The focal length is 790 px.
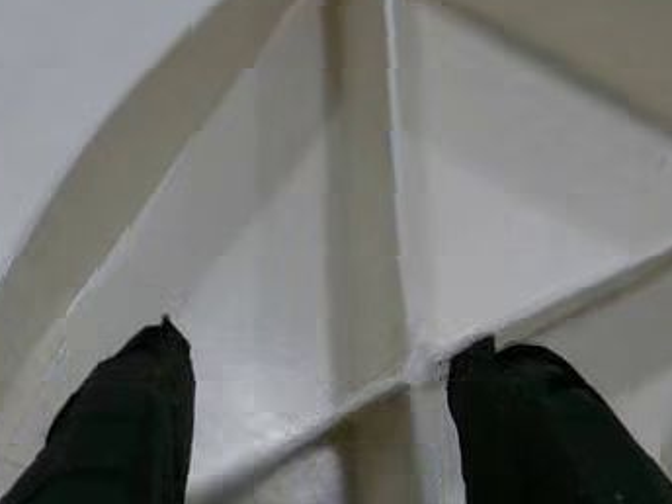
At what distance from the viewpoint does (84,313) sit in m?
0.162

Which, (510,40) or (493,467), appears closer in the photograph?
(493,467)

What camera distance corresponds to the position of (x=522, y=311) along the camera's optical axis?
0.561 feet

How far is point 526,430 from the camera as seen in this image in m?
0.081

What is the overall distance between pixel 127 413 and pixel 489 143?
0.136 meters

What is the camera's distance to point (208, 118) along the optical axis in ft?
0.610

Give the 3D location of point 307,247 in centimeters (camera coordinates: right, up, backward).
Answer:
(-0.7, 0.1, -17.6)

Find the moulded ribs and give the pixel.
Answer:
[381, 170]

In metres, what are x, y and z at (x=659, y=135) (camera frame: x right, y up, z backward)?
(0.078, 0.028, -0.200)

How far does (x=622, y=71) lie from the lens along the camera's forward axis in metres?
0.198

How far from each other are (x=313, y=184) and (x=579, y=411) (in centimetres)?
11.2

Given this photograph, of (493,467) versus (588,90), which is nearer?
(493,467)

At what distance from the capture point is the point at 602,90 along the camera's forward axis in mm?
202

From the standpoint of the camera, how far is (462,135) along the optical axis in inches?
7.56

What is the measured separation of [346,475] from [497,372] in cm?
7.3

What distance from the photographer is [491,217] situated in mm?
183

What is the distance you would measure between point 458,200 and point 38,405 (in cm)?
10.2

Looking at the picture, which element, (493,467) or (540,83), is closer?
(493,467)
